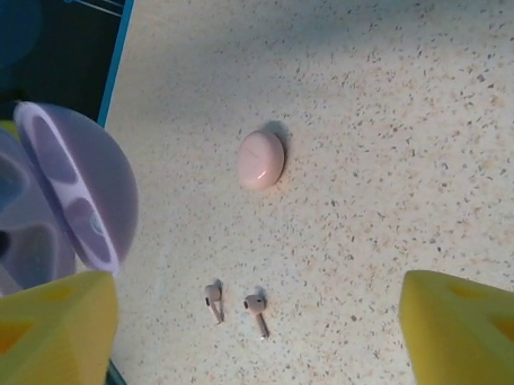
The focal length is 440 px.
what correction lines the end effector up with the pink buds at 257,309? horizontal and vertical
a: right 3 mm; down 198 mm
b: right 3 mm; up 198 mm
a
In the eye-in-hand camera, how far vertically is the lid at 86,191 from the gripper's approach line?
Up 11 mm.
How big is the gap between the gripper tips and the pink case at 263,161?
a: 256 mm
b: 35 mm
c: 67 mm
d: 132 mm
a
Sideways adjustment for the lid at 86,191?
a: right 41 mm
b: left 41 mm
b
From this vantage point, how far off is the lid at 86,191?
a: 227 mm
b: 106 mm
b
